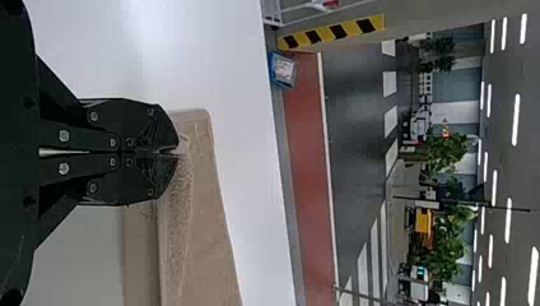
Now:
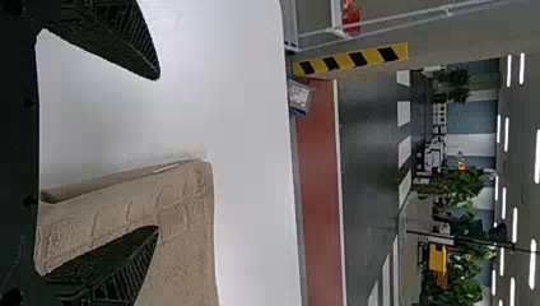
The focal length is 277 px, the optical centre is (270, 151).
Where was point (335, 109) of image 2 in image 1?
[320, 81]
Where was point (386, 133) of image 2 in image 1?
[372, 103]
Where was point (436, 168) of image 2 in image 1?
[421, 137]
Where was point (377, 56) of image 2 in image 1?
[356, 28]
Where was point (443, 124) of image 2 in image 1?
[429, 93]
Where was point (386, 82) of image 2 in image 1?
[371, 53]
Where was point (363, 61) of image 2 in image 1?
[343, 33]
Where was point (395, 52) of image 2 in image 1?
[372, 24]
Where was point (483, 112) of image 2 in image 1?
[467, 80]
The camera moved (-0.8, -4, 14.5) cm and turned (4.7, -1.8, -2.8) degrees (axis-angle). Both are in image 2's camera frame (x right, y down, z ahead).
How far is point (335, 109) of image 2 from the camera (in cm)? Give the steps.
Match in image 1: (320, 81)
Lens distortion: small
With the camera's turn undone = (320, 81) rotated by (-4.7, 1.8, 2.8) degrees = (331, 107)
Shift in x = 331 - 335 = -4 px, too small to triangulate
Depth by eye ≈ 296.6 cm
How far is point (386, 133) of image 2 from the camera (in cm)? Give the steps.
Match in image 1: (372, 103)
Lens distortion: small
With the camera's turn undone = (372, 103) rotated by (-4.7, 1.8, 2.8) degrees = (383, 131)
Shift in x = 383 - 386 = -3 px, too small to triangulate
Depth by eye ≈ 505.2 cm
